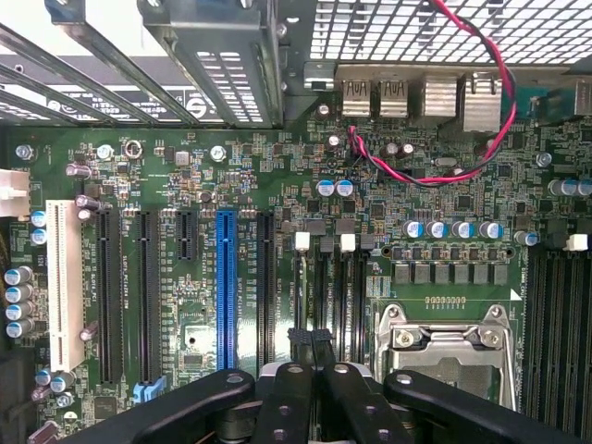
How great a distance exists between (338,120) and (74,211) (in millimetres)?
141

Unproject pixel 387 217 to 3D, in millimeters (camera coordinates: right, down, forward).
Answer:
(48, -4, 191)

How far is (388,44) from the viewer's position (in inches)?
5.29

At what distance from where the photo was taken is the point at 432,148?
0.621 feet

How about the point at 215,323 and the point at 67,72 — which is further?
the point at 215,323

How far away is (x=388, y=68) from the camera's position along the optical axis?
6.12 inches

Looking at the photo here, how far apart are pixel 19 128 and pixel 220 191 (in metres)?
0.108

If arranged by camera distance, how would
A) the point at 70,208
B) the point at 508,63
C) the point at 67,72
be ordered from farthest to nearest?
the point at 70,208
the point at 508,63
the point at 67,72

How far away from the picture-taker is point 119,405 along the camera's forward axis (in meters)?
0.195

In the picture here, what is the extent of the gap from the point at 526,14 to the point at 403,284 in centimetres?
12.7

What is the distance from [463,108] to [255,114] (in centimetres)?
9.2

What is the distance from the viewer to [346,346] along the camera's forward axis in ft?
0.633

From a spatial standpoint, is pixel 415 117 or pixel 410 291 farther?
pixel 410 291

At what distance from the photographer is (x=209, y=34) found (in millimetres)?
83

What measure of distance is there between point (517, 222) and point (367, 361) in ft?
0.355

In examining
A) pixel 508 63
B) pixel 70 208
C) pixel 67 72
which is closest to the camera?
pixel 67 72

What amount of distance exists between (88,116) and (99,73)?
0.034 m

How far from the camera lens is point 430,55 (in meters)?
0.144

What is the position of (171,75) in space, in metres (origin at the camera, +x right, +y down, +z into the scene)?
(-0.065, -0.079, 0.189)

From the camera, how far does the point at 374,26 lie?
0.120 metres

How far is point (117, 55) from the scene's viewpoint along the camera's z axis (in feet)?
0.330

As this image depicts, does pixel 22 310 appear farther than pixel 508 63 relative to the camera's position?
Yes

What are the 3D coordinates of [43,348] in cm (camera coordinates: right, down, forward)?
(-13.3, 6.4, 19.0)
